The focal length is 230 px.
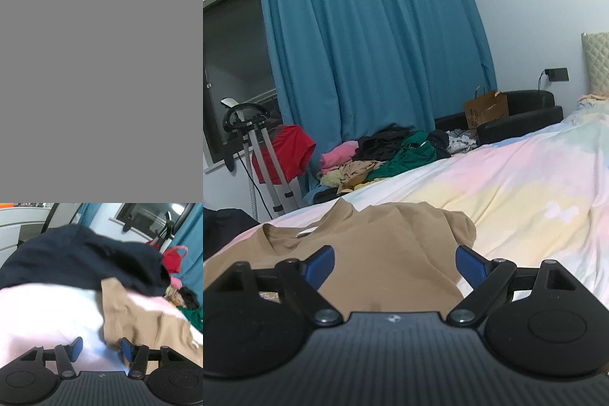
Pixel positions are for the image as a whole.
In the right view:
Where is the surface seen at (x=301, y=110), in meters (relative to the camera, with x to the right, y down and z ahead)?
(-0.635, -0.568, 1.237)

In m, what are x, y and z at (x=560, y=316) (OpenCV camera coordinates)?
(0.045, 0.033, 0.050)

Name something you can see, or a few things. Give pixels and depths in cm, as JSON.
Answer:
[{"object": "pastel bedsheet", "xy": [531, 193], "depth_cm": 38.1}, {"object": "red shirt", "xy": [283, 153], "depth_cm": 103.5}, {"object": "tan T-shirt", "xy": [378, 237], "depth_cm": 30.7}]

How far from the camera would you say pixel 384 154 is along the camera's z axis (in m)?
1.22

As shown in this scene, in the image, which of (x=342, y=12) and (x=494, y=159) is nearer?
(x=494, y=159)

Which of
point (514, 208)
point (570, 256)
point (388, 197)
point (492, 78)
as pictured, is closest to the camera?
point (570, 256)

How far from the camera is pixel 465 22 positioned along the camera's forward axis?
4.513 feet

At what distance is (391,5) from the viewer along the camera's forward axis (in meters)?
1.19

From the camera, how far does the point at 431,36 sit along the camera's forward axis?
1.35 m

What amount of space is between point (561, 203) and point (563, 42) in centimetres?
129.2

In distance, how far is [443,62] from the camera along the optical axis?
145.6 cm

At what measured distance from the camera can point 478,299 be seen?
68 millimetres

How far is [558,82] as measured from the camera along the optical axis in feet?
3.59

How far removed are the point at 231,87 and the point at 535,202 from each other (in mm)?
1965

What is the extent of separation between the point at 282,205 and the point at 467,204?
2.945 ft

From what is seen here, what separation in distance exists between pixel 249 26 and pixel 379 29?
3.442ft

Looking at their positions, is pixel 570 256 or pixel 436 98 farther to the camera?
pixel 436 98

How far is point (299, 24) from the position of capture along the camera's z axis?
1.04 meters
